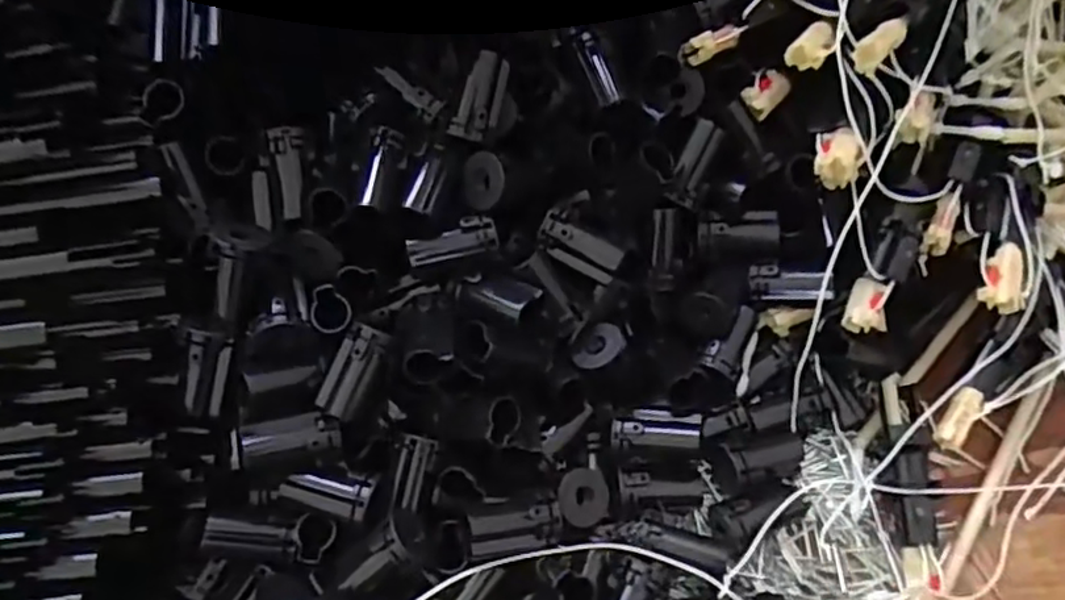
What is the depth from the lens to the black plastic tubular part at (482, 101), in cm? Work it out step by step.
Edge pixels: (497, 53), (464, 139)
True size parallel to the image plane: about 3.5 cm
Apparent size = sqrt((497 - 464)^2 + (139 - 53)^2) = 92 px
Focal length: about 770 px
Distance = focal length * true size / apparent size = 770 * 3.5 / 92 = 29.3 cm
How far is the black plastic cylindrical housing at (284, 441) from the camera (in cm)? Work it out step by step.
Edge pixels: (241, 453), (341, 434)
True size parallel to the image plane: about 3.8 cm
Apparent size = sqrt((341 - 241)^2 + (453 - 434)^2) = 102 px
Distance = focal length * true size / apparent size = 770 * 3.8 / 102 = 28.7 cm
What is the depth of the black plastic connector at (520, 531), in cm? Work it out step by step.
Edge pixels: (470, 536), (560, 518)
True size parallel to the image plane: about 3.3 cm
Apparent size = sqrt((560 - 470)^2 + (536 - 518)^2) = 92 px
Distance = focal length * true size / apparent size = 770 * 3.3 / 92 = 27.6 cm
